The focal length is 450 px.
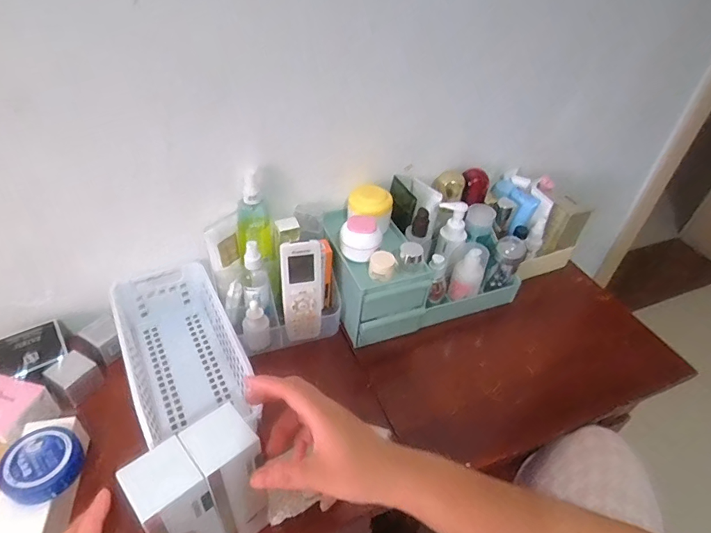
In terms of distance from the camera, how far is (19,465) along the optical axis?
1.368 ft

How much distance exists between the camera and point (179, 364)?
59.8 cm

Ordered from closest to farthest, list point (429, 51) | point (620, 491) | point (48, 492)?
point (48, 492)
point (620, 491)
point (429, 51)

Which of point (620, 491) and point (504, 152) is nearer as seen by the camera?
point (620, 491)

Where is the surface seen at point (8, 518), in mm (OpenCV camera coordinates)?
(-315, 229, 408)

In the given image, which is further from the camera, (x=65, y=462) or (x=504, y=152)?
(x=504, y=152)

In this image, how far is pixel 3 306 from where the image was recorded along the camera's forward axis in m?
0.579

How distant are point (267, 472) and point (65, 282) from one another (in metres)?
0.420

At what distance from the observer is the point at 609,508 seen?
0.514 m

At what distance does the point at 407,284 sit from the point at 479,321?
0.761 ft

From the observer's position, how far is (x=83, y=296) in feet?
2.027

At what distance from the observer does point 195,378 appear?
1.916 ft

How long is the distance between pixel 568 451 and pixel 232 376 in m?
0.437

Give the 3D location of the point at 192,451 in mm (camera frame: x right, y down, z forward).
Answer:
(-128, 145, 353)

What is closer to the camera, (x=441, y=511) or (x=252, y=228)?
(x=441, y=511)

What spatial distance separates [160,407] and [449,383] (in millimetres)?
441

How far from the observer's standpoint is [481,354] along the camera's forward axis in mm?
779

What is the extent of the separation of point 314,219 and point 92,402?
0.364 meters

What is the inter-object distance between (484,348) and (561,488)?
0.278 meters

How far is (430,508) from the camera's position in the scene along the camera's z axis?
1.177 ft

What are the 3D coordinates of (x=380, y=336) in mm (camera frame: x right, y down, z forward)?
(35, 97, 627)

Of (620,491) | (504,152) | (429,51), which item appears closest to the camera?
(620,491)

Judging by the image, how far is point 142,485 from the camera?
1.081ft
